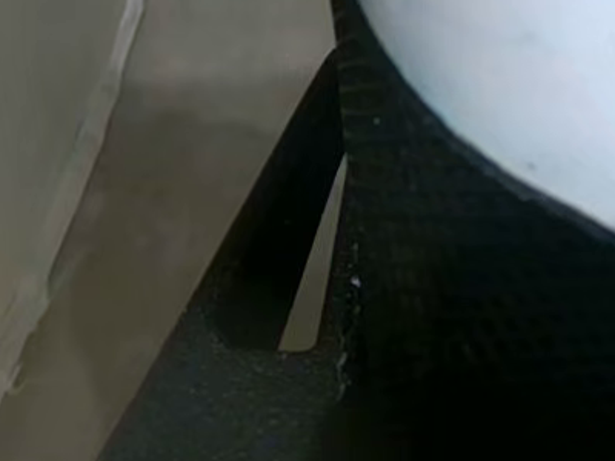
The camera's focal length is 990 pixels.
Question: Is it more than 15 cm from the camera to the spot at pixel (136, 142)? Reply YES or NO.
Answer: YES

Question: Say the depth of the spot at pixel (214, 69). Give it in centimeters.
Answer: 28.8

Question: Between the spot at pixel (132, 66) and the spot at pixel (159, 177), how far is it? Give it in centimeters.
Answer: 3.7

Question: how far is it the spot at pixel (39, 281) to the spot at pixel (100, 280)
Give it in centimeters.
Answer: 1.4

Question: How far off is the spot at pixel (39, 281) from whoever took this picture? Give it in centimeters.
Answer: 26.1

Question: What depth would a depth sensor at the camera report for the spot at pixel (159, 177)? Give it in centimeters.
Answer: 27.4

